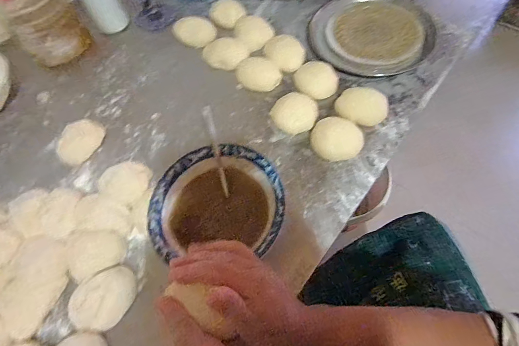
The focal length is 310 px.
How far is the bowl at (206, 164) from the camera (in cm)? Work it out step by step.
Edges: (148, 204), (285, 204)
Physical size ~ 18.6 cm
Apparent size = 285 - 148 = 137 px
Distance from the camera = focal length * physical size / apparent size = 310 * 18.6 / 137 = 42.1 cm
